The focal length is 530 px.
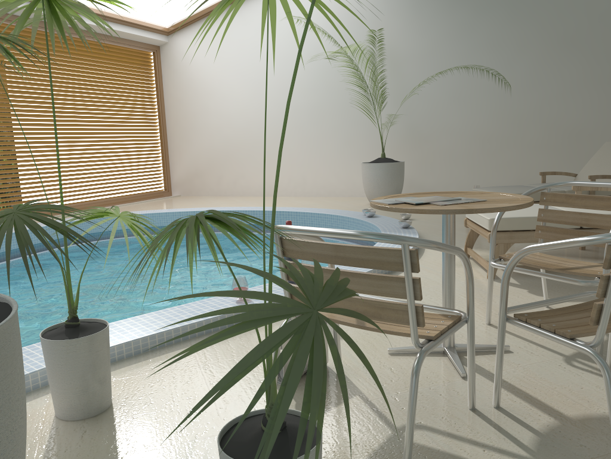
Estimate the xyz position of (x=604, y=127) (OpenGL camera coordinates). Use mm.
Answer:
(4287, 1460, -7596)

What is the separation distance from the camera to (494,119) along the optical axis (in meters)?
8.19

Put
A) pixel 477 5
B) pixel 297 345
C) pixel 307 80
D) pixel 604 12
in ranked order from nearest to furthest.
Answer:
pixel 297 345, pixel 604 12, pixel 477 5, pixel 307 80

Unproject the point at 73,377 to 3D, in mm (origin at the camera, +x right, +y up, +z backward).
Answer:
(-857, -546, -1957)

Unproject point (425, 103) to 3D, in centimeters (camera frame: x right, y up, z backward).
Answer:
(194, 204, -860)

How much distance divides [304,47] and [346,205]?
309 centimetres

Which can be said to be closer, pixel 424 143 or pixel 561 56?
pixel 561 56

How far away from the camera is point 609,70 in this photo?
7455 millimetres

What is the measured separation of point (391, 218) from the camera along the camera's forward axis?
6163 mm

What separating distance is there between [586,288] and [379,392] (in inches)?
78.5

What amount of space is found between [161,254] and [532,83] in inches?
307

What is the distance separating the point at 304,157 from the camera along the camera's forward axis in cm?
966

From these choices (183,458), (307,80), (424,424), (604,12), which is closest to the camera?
(183,458)

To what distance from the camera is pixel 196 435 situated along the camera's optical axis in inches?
73.0

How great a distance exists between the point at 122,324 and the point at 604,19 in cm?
768

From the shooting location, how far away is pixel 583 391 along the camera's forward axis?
6.73ft

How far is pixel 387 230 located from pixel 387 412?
3.52 m

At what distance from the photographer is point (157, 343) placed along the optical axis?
8.77 feet

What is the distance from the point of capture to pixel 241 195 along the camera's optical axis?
34.0 ft

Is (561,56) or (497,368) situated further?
(561,56)

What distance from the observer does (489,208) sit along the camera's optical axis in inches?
79.9

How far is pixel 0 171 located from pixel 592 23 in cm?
884

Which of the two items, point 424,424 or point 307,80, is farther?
point 307,80
